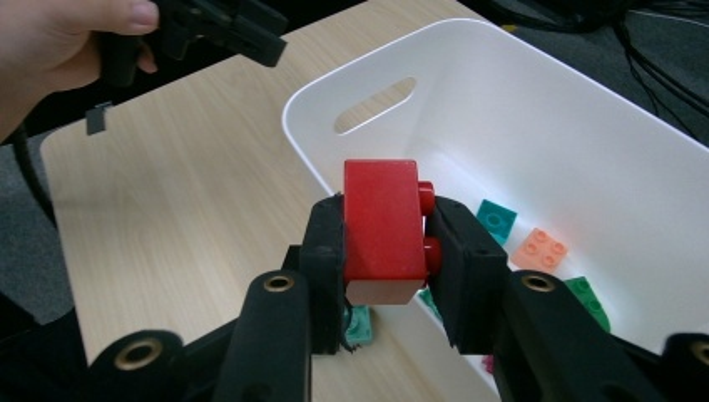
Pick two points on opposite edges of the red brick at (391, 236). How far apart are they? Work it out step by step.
Real size ≈ 3.9 cm
Edge pixels: (391, 159), (391, 304)
Size in pixels = 304 − 159 = 145 px
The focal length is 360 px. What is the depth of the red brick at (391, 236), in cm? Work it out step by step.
Distance = focal length × real size ÷ size in pixels = 360 × 3.9 ÷ 145 = 9.7 cm
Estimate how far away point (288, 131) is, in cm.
22.0
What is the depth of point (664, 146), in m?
0.215
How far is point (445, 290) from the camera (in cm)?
8.4
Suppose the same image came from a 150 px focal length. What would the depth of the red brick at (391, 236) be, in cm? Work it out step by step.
Distance = focal length × real size ÷ size in pixels = 150 × 3.9 ÷ 145 = 4.0 cm
